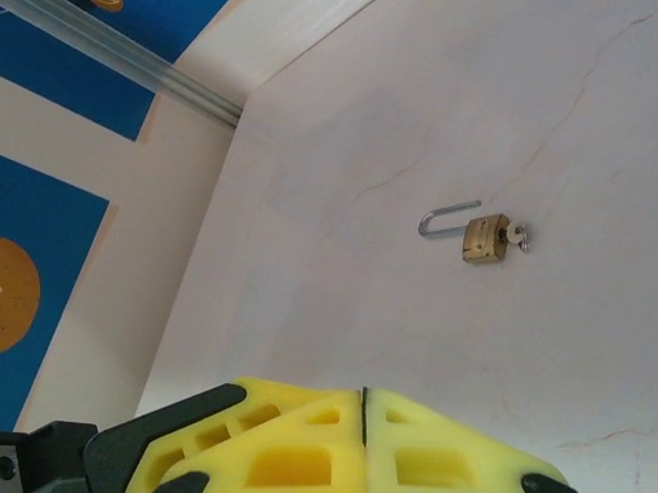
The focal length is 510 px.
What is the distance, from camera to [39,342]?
70.8cm

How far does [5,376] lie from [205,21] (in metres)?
0.557

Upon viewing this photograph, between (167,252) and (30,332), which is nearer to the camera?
(30,332)

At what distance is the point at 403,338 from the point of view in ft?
1.177

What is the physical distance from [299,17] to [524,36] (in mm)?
403

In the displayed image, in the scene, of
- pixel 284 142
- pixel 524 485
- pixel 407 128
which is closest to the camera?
pixel 524 485

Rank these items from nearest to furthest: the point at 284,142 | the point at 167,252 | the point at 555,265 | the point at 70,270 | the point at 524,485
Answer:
1. the point at 524,485
2. the point at 555,265
3. the point at 284,142
4. the point at 70,270
5. the point at 167,252

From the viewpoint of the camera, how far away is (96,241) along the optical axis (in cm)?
77.2

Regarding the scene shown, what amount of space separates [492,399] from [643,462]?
0.275ft

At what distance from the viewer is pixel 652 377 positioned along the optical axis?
0.221 metres

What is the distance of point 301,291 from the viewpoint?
0.495 m

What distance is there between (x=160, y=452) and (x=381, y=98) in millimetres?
451

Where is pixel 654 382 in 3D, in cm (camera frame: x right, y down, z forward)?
(14.7, 6.1, 21.9)

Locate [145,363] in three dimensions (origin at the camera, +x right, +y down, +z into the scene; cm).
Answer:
(-27.5, 17.5, 77.9)

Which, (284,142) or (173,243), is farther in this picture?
(173,243)

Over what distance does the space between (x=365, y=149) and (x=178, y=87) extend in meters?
0.503

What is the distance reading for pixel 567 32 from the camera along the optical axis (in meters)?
0.344

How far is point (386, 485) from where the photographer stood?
2.43 inches

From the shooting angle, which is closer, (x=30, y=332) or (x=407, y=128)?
(x=407, y=128)

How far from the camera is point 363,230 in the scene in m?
0.451

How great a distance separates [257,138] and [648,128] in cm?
58.5

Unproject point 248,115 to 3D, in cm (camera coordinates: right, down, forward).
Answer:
(-13.3, -21.8, 84.9)

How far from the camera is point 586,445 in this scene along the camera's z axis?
0.763 feet
